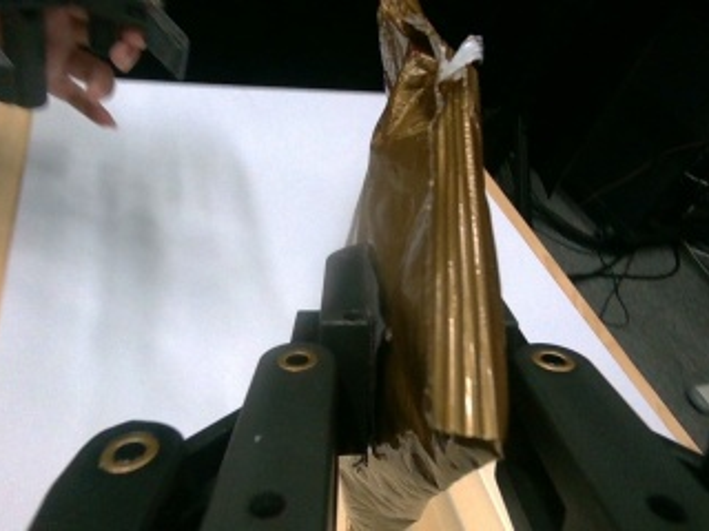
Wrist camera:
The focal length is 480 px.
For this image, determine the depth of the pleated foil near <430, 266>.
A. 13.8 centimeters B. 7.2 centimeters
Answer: B
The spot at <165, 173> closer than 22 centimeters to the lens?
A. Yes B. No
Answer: B
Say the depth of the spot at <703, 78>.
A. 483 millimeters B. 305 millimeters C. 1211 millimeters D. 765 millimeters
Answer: C
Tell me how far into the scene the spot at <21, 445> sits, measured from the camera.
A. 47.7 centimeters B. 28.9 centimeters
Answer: B
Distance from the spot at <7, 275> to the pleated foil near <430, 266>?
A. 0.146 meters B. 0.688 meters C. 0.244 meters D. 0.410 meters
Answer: D
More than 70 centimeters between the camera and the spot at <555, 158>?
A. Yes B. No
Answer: A
